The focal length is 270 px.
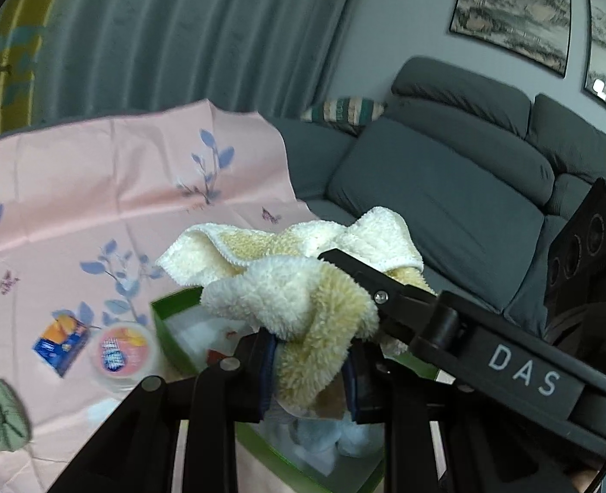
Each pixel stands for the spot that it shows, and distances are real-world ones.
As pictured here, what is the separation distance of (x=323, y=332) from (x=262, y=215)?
57.1 centimetres

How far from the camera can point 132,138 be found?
46.9 cm

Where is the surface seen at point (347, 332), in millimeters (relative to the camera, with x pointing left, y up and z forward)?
(-15, -29, 84)

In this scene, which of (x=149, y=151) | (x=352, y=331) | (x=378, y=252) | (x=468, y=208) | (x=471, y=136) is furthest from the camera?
(x=471, y=136)

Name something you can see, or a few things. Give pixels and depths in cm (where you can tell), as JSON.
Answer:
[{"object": "yellow towel", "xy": [314, 311], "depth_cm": 9.1}, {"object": "green box", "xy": [171, 333]}]

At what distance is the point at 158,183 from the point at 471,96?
40.77 inches

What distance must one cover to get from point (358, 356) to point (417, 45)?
1.394 metres

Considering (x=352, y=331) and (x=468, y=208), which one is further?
(x=468, y=208)

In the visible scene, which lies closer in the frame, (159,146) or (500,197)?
(159,146)

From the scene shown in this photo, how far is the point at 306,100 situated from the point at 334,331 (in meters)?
1.441

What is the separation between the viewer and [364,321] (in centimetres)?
8.8

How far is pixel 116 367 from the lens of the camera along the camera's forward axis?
0.146m

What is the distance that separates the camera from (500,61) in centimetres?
66.4

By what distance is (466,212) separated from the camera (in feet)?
2.113

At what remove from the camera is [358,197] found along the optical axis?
803 mm

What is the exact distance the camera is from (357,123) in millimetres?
980

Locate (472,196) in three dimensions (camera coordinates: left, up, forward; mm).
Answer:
(-492, 148, 651)

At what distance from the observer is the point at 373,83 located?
3.737 ft
